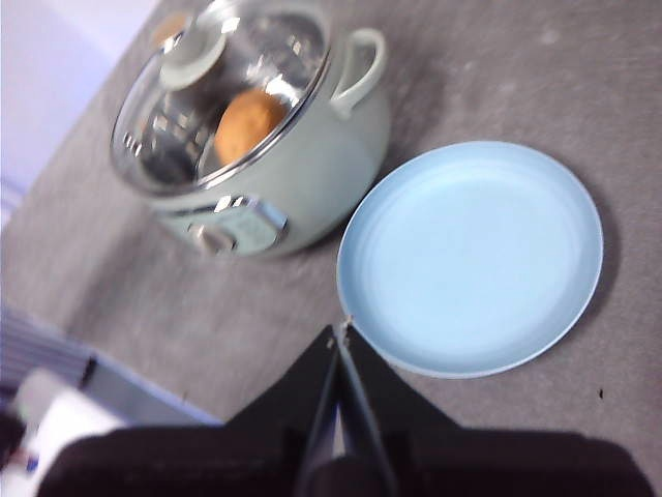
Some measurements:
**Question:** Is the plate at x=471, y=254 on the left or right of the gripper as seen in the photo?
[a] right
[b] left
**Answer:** [a]

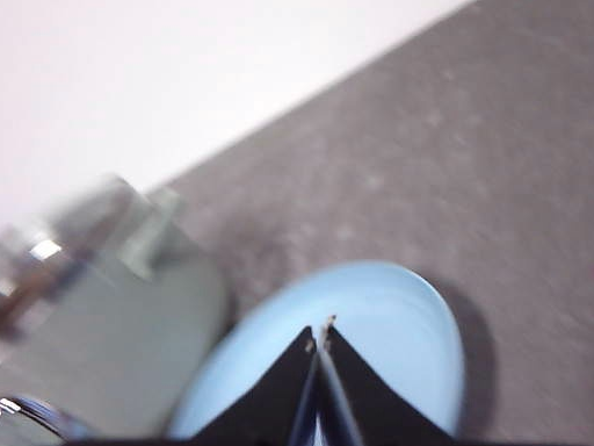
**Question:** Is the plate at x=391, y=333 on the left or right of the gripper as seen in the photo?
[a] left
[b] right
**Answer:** [b]

